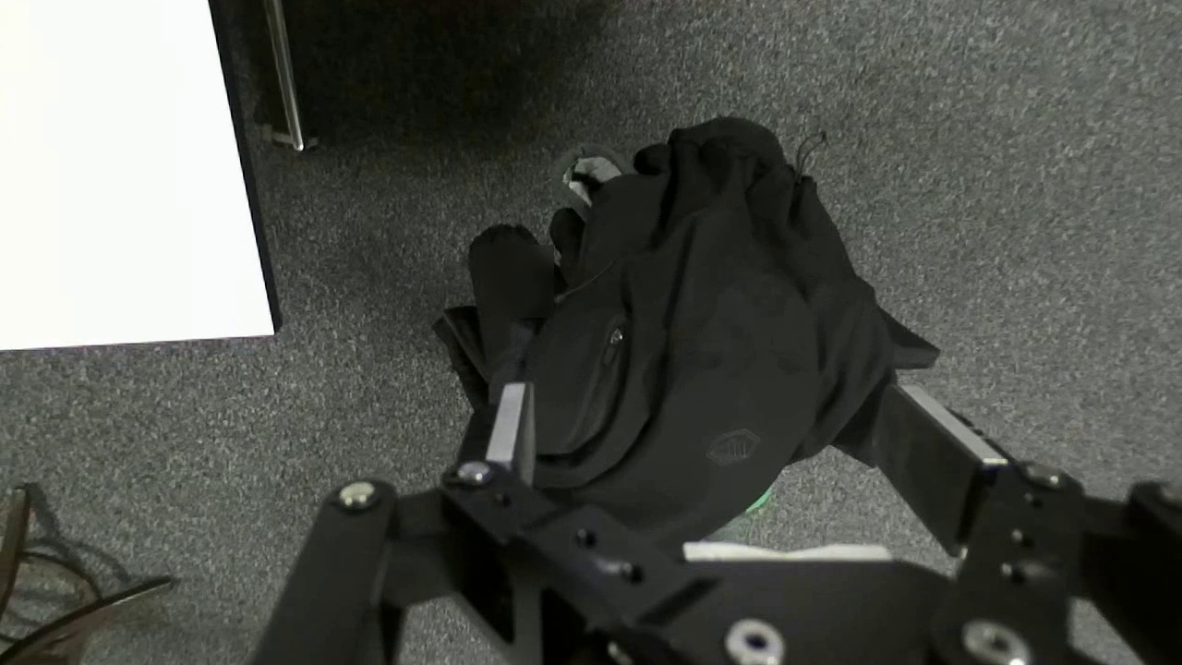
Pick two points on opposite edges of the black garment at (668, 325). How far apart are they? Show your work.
Actual size ≈ 32.7 cm
Opposite edges: (590, 217), (776, 474)
Apparent size = sqrt((776 - 590)^2 + (474 - 217)^2) = 317 px
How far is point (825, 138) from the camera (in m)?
1.352
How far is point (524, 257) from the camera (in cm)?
73.1
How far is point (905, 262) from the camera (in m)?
1.503
